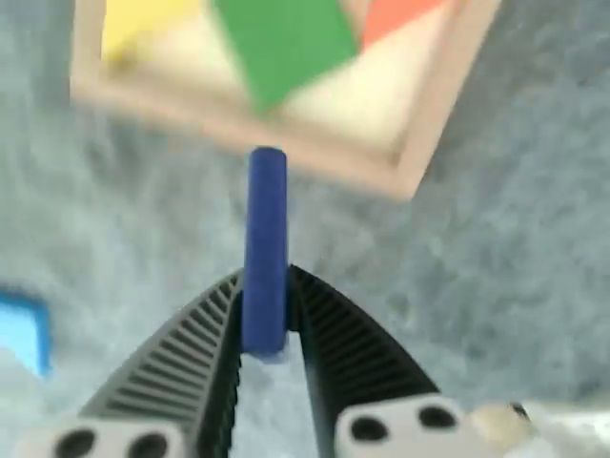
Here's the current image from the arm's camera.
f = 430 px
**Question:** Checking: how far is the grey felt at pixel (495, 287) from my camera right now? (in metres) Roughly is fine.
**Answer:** approximately 0.17m

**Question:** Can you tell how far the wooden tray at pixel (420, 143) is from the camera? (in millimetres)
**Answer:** approximately 141mm

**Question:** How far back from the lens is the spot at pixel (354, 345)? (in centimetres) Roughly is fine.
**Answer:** approximately 9cm

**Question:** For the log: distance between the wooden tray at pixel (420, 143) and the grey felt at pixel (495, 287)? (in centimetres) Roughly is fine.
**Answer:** approximately 7cm

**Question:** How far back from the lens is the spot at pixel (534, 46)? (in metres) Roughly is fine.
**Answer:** approximately 0.13m

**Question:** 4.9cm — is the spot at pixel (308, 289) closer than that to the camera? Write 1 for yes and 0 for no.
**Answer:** 0

